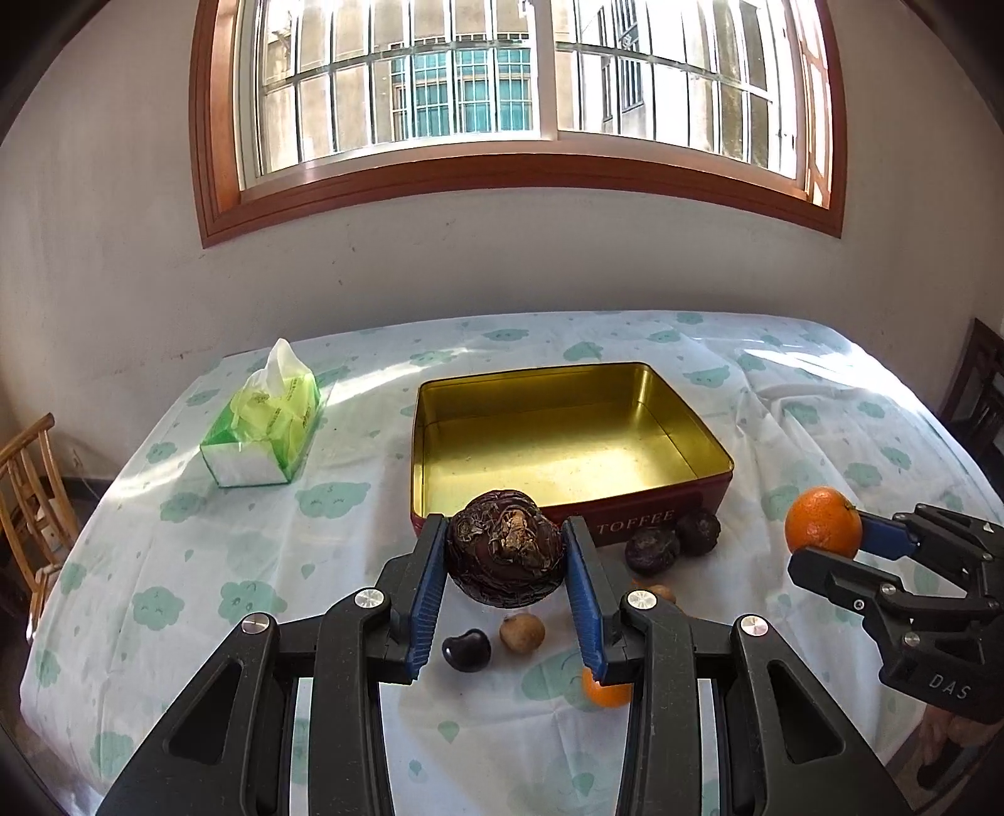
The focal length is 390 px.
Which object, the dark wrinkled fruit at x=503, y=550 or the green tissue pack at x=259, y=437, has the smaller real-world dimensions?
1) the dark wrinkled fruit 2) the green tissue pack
1
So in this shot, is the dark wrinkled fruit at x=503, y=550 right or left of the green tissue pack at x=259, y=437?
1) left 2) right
2
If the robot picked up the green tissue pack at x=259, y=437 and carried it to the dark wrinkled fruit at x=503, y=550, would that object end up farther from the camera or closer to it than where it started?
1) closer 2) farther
1
